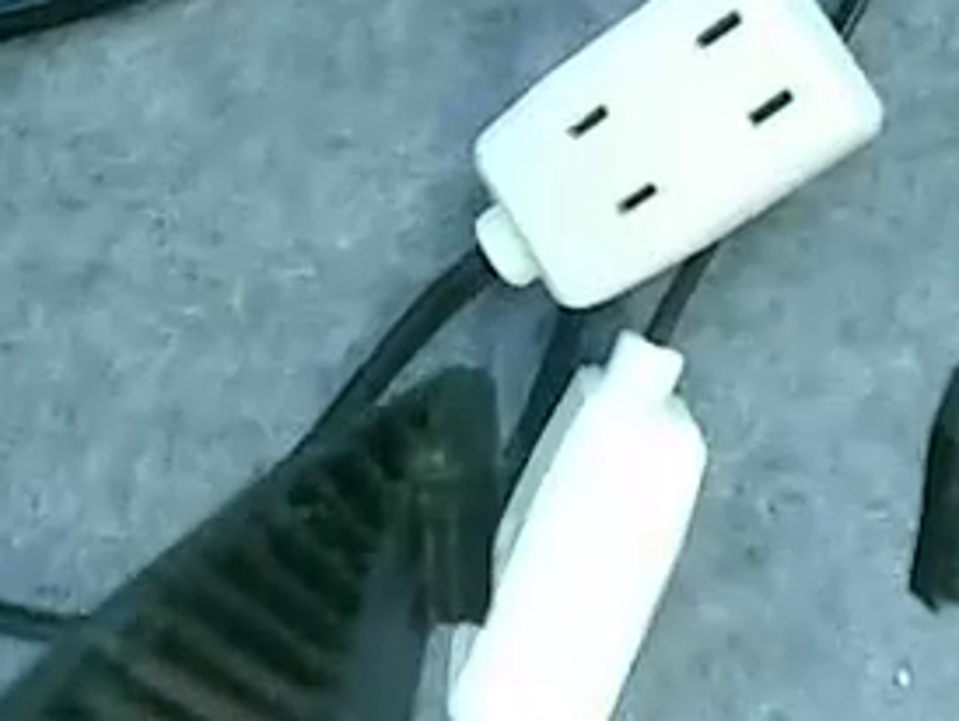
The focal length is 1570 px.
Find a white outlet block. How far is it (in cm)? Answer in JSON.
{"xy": [680, 131], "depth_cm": 20.2}
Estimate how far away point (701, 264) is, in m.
0.225
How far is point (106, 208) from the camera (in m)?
0.229
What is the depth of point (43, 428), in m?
0.236
